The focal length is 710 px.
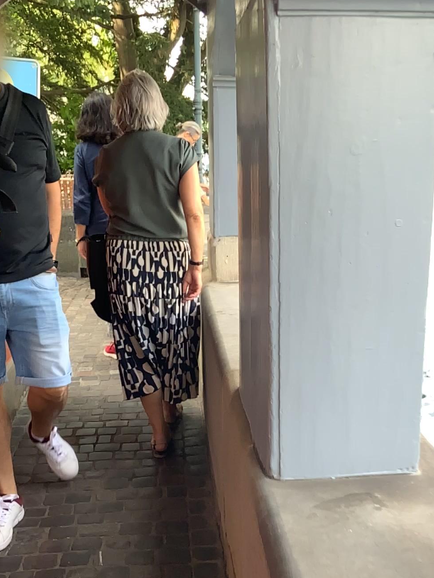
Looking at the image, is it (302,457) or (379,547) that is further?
(302,457)

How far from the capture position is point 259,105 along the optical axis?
132 centimetres

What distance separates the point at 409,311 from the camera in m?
1.39

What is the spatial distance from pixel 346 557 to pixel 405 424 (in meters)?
0.38

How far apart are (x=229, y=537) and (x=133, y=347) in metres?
1.66

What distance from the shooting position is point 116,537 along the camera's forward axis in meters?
2.50

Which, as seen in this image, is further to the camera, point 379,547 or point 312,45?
point 312,45

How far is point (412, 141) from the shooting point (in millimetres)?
1318

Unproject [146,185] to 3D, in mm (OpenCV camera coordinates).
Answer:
(-296, -434, 2989)

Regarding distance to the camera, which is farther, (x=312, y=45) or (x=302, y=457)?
(x=302, y=457)

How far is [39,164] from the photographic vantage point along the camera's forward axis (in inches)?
95.9

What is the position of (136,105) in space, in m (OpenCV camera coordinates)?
(-0.34, -0.76, 3.00)

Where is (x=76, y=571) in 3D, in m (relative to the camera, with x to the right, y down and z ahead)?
(-0.47, 0.94, 2.29)

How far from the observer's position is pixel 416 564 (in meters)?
1.14

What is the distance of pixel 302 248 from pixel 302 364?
23cm

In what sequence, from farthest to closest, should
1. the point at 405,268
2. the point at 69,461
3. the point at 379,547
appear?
the point at 69,461, the point at 405,268, the point at 379,547

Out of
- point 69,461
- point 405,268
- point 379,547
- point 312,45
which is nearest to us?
point 379,547

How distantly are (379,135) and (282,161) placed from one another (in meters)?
0.18

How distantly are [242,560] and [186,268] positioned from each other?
1.82 m

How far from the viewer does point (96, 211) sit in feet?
9.91

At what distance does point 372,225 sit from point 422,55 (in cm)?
31

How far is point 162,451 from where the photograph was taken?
127 inches

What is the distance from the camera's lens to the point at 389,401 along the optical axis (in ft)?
4.71
